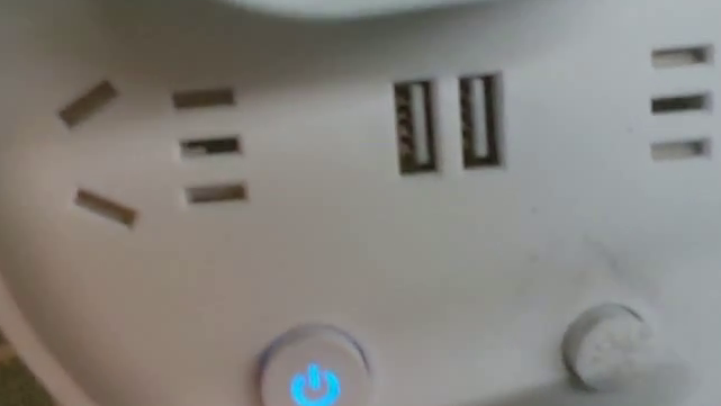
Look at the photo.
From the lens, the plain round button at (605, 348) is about fourteen centimetres away.
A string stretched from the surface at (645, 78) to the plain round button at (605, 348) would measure four centimetres.
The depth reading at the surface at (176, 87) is thirteen centimetres.
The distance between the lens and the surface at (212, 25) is thirteen centimetres.
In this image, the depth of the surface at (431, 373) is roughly fourteen centimetres.
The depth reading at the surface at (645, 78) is fourteen centimetres.
